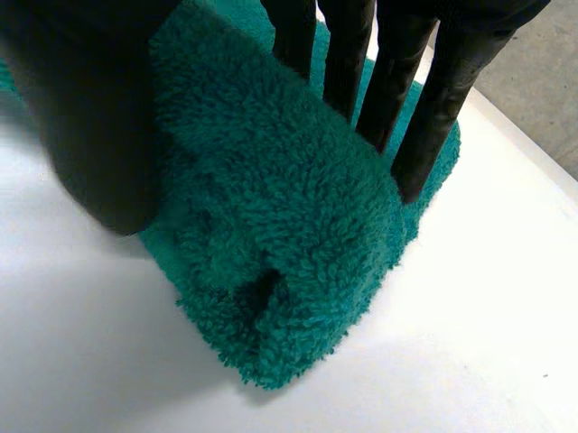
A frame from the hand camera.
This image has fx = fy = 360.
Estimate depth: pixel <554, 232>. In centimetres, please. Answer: approximately 31.8 centimetres
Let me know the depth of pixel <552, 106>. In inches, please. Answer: approximately 23.5 inches
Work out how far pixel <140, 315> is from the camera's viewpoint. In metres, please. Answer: approximately 0.102 metres
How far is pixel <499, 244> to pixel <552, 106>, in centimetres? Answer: approximately 51.4 centimetres
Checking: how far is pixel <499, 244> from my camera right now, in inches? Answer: approximately 9.4 inches
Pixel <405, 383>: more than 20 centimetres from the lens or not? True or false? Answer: false
